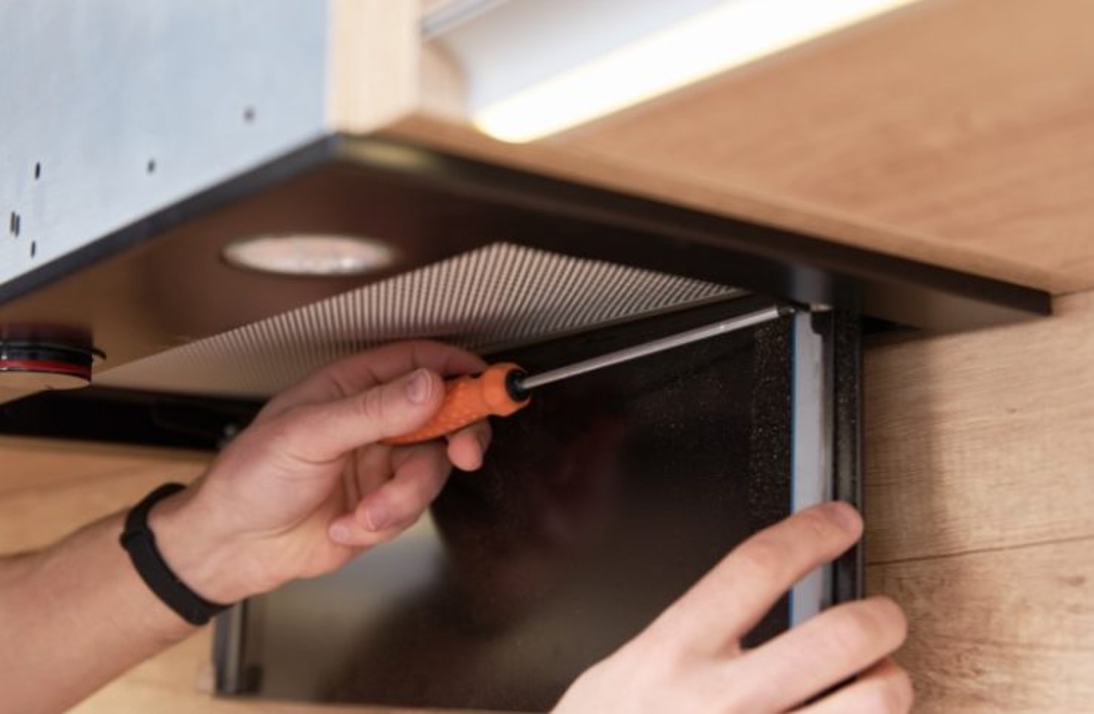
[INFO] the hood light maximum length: 6.1 cm.
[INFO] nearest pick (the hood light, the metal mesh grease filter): The hood light.
